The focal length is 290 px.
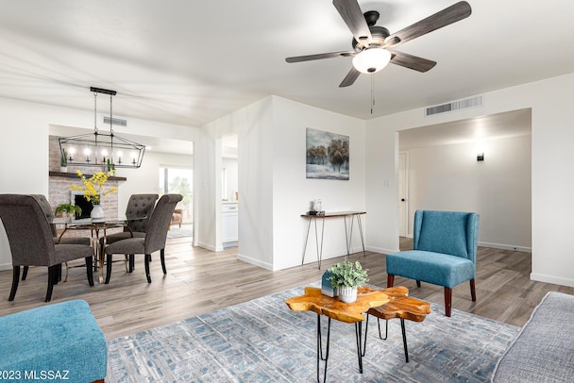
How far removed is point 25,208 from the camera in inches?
111

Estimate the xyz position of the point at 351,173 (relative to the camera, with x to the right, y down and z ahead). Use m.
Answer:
(1.19, -0.34, 5.36)

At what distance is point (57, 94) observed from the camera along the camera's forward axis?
4.02 m

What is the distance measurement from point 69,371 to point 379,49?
2526 mm

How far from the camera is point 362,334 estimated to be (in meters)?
2.26

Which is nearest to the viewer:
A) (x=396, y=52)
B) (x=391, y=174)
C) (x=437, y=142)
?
(x=396, y=52)

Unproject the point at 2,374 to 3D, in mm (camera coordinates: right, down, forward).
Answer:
(-1073, 692, 1108)

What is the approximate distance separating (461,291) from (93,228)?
4.44 metres

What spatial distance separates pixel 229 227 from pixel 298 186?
2140 mm

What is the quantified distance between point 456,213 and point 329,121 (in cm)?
261

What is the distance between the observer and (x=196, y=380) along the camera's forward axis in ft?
5.61

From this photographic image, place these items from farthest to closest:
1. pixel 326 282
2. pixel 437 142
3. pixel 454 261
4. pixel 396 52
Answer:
pixel 437 142, pixel 454 261, pixel 396 52, pixel 326 282

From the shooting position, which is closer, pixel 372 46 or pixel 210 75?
pixel 372 46

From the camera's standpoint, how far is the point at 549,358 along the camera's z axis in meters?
1.08

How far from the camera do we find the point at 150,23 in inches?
94.0

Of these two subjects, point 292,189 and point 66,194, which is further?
point 66,194

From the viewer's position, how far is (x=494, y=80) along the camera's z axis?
3604 mm

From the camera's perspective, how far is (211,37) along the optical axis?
2.63m

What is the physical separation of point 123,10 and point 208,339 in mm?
2551

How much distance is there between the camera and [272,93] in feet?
13.5

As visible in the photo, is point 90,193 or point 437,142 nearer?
point 90,193

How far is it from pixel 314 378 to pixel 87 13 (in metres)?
3.03

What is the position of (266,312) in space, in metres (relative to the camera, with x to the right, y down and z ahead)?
(-0.18, 1.10, 2.67)
